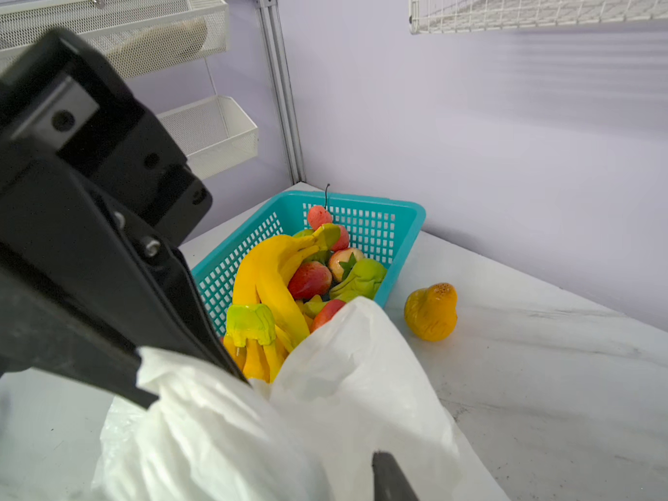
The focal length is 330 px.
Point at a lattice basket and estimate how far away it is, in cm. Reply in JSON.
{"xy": [211, 127], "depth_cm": 65.2}
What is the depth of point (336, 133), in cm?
70.4
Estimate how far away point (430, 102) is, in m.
0.509
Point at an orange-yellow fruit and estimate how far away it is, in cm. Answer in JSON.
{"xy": [432, 303], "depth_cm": 39.0}
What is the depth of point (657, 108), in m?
0.327
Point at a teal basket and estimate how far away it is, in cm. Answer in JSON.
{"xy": [383, 222], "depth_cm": 51.2}
